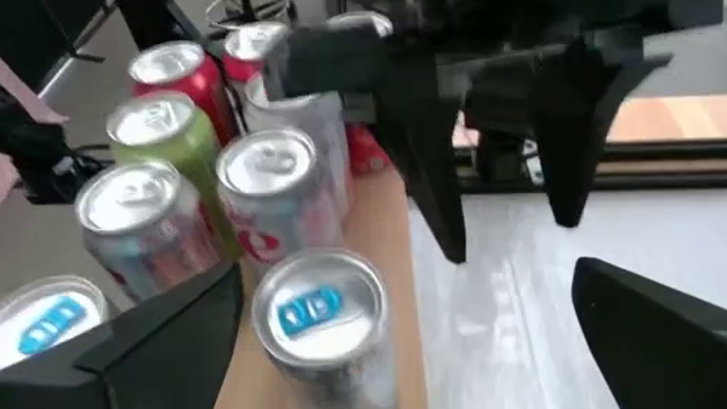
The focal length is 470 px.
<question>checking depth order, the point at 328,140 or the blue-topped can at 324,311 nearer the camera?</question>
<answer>The blue-topped can at 324,311 is in front.</answer>
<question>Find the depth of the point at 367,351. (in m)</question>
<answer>About 0.170 m from the camera.</answer>
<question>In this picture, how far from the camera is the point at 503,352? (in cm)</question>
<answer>The point at 503,352 sits about 44.0 cm away.</answer>
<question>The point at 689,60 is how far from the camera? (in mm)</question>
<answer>Its depth is about 2093 mm.</answer>
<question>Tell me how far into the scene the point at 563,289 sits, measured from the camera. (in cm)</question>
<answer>Depth: 48.0 cm.</answer>
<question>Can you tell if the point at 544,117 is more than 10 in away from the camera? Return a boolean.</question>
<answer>false</answer>
